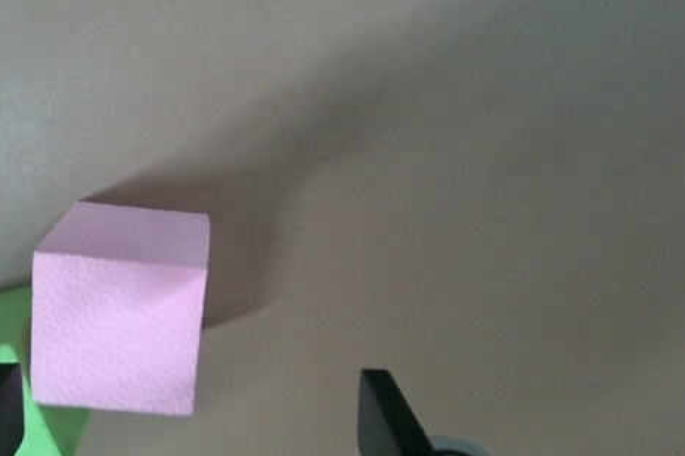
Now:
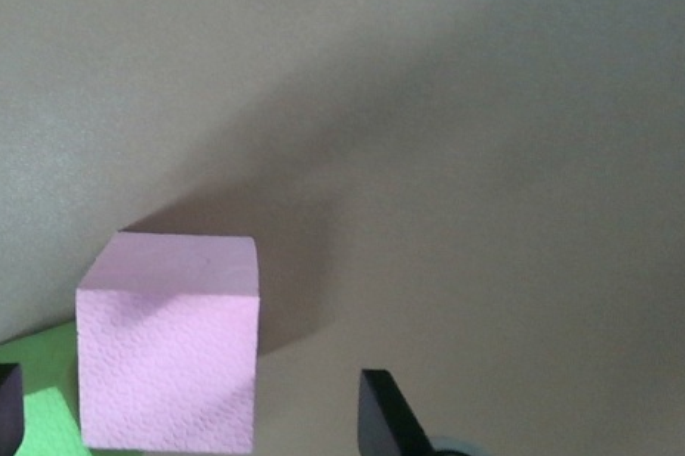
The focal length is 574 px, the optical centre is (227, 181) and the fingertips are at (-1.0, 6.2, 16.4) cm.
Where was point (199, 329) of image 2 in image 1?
[149, 296]
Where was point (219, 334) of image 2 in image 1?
[167, 302]
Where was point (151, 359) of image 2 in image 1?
[101, 322]
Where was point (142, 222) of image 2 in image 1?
[102, 193]
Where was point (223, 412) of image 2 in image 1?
[167, 375]
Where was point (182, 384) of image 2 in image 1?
[129, 347]
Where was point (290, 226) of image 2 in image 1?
[245, 206]
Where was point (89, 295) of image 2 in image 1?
[46, 259]
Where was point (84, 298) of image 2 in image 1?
[41, 261]
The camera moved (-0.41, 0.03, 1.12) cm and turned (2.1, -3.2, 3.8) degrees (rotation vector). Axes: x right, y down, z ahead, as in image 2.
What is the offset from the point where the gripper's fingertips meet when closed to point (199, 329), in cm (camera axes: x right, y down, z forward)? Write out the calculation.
In image 1: (149, 296)
Lens distortion: small
With the camera's turn undone = (149, 296) rotated by (-2.1, 3.2, -3.8) degrees = (189, 321)
Disparity in x = 189 - 199 = -10 px
Pixels from centre = 189 - 227 = -38 px
Depth = (focal length × move right - pixels from centre × move ahead) / disparity = (574 × (-0.41) - (-38) × 1.12) / (-10) = (-235.34 - (-42.56)) / (-10) = -192.78 / (-10) = 19.3 cm
Right of the camera = (x - centre x) × depth / focal length = (199 - 227) × 19.3 / 574 = -0.9 cm
Down from the camera = (y - centre y) × depth / focal length = (329 - 181) × 19.3 / 574 = 5.0 cm
Offset = (right, down, depth) - fingertips = (-0.9, 5.0, 19.3) - (-1.0, 6.2, 16.4) = (0.1, -1.2, 2.9) cm
Would closing now pinch that exact spot? no
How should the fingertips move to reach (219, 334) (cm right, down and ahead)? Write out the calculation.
In image 1: (167, 302)
Lens distortion: small
With the camera's turn undone = (167, 302) rotated by (-2.1, 3.2, -3.8) degrees = (208, 326)
Disparity in x = 208 - 219 = -11 px
Pixels from centre = 208 - 227 = -19 px
Depth = (focal length × move right - pixels from centre × move ahead) / disparity = (574 × (-0.41) - (-19) × 1.12) / (-11) = (-235.34 - (-21.28)) / (-11) = -214.06 / (-11) = 19.5 cm
Right of the camera = (x - centre x) × depth / focal length = (219 - 227) × 19.5 / 574 = -0.3 cm
Down from the camera = (y - centre y) × depth / focal length = (334 - 181) × 19.5 / 574 = 5.2 cm
Offset = (right, down, depth) - fingertips = (-0.3, 5.2, 19.5) - (-1.0, 6.2, 16.4) = (0.7, -1.0, 3.1) cm
Would closing now pinch that exact spot? no
